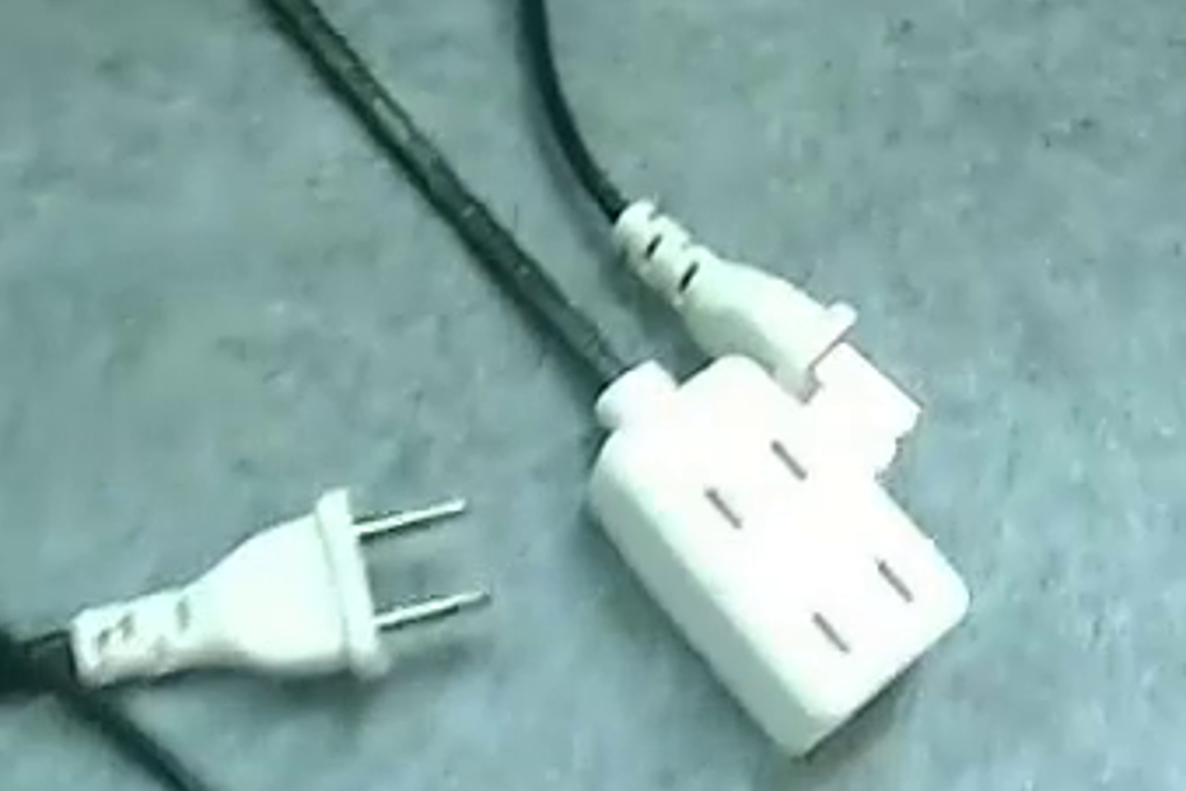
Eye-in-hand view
**Estimate the physical length of the white plastic socket block @ (732, 495) from the picture.**
2.2 inches

**open gripper how much for the white plastic socket block @ (732, 495)?**
1.4 inches

**What is the Euclidean distance between the small white connector @ (288, 607) and the white plastic socket block @ (732, 495)?**
2.5 inches

